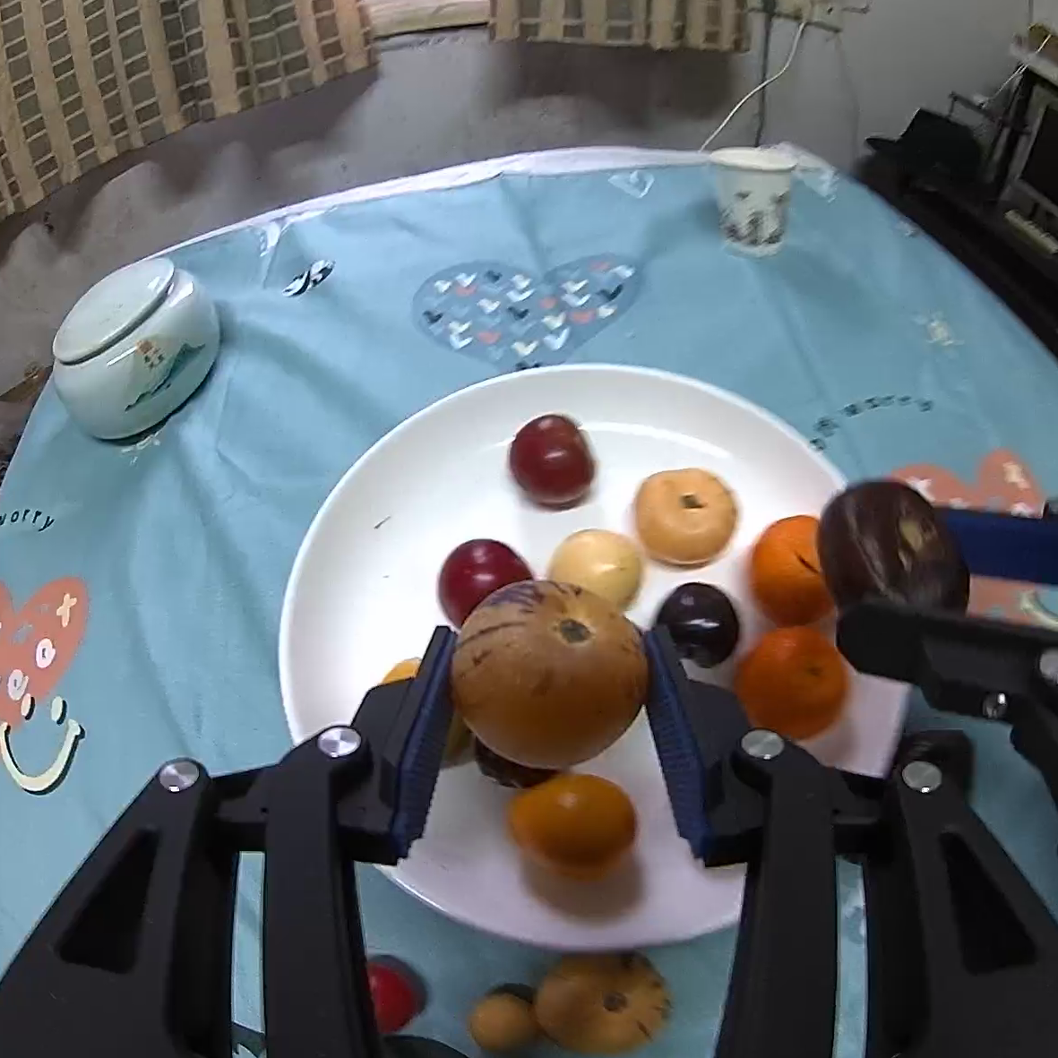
From the camera's view, is it untrue that the dark purple fruit located at (x=893, y=558) is not to the right of the tan striped fruit located at (x=550, y=672)?
A. yes
B. no
-> A. yes
If the tan striped fruit located at (x=550, y=672) and the dark purple fruit located at (x=893, y=558) traded places, would the dark purple fruit located at (x=893, y=558) end up to the left or right of the tan striped fruit located at (x=550, y=672)?
A. right
B. left
-> B. left
